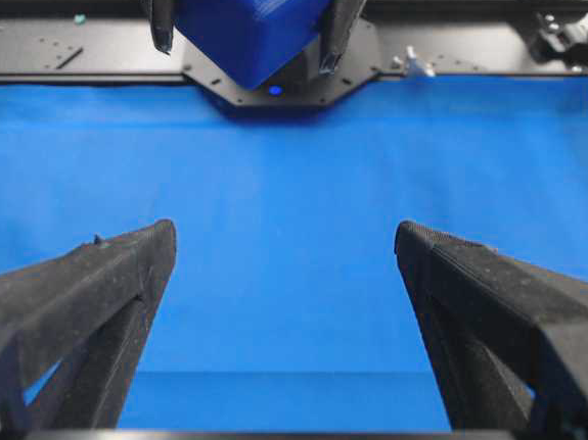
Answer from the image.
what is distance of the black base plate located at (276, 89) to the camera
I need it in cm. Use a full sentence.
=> The camera sees the black base plate located at (276, 89) at a depth of 61.9 centimeters.
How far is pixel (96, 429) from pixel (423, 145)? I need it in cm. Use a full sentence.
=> The distance from pixel (96, 429) to pixel (423, 145) is 52.0 centimeters.
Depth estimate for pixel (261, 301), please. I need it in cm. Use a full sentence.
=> The camera sees pixel (261, 301) at a depth of 47.9 centimeters.
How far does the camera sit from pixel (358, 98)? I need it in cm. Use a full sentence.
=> In this image, the depth of pixel (358, 98) is roughly 63.3 centimeters.
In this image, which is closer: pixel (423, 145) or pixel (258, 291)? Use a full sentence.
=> Between pixel (423, 145) and pixel (258, 291), the one more in the foreground is pixel (258, 291).
